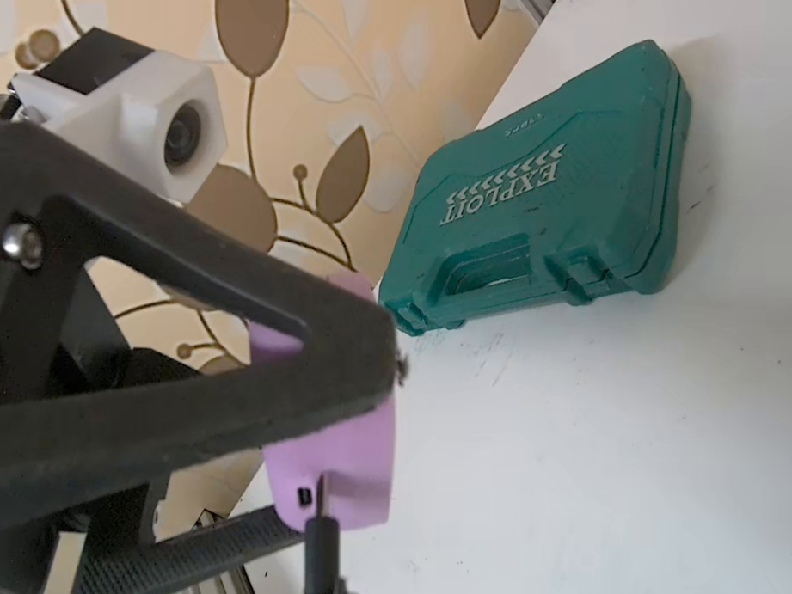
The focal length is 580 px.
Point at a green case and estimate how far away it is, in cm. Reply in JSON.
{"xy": [542, 213], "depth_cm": 42.5}
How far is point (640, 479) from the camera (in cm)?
31.9
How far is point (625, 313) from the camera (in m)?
0.382
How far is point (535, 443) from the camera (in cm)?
38.5
